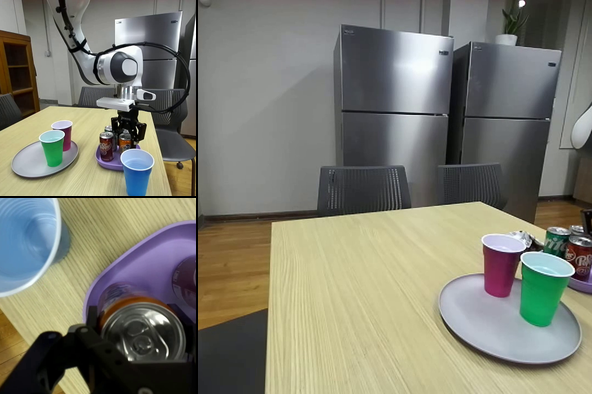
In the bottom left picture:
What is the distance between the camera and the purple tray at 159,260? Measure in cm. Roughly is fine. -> 23cm
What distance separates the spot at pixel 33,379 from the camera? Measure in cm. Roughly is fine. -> 8cm
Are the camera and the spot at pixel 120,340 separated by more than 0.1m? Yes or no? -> Yes
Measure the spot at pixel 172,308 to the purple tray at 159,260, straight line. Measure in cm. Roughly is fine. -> 9cm
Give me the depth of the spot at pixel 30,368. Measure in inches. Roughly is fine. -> 4in
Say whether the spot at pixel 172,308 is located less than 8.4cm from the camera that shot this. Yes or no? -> No
